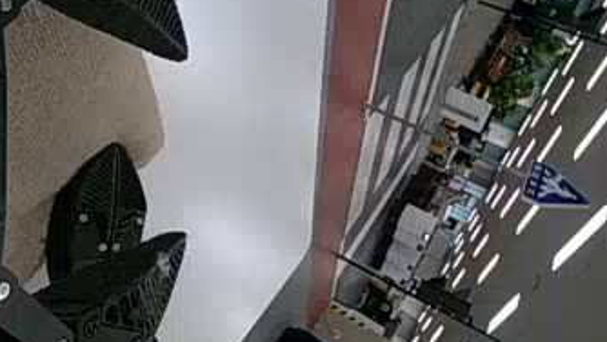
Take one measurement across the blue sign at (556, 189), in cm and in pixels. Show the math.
Physical size ~ 49.0 cm
Opposite edges: (527, 177), (587, 203)
Size in pixels = sqrt((587 - 527)**2 + (203 - 177)**2) = 65 px
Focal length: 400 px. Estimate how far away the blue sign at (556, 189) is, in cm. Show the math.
Depth = focal length * physical size / size in pixels = 400 * 49.0 / 65 = 301.5 cm
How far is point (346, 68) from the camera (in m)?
2.936
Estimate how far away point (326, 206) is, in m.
4.026
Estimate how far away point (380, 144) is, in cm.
491.6
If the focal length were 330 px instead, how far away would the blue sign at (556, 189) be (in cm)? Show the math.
Depth = focal length * physical size / size in pixels = 330 * 49.0 / 65 = 248.8 cm
